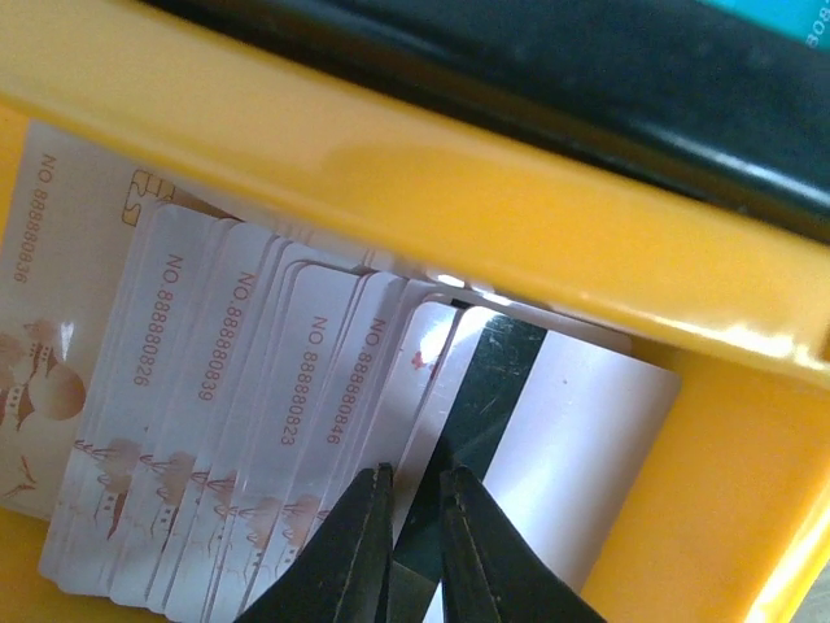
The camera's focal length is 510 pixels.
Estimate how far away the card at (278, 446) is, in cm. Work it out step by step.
True size: about 1.0 cm
Edges: (250, 437), (299, 453)
Apparent size = sqrt((299 - 250)^2 + (453 - 437)^2) = 52 px
Distance from the camera = focal length * true size / apparent size = 510 * 1.0 / 52 = 9.8 cm
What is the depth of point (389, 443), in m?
0.09
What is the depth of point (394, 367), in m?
0.09
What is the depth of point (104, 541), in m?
0.10
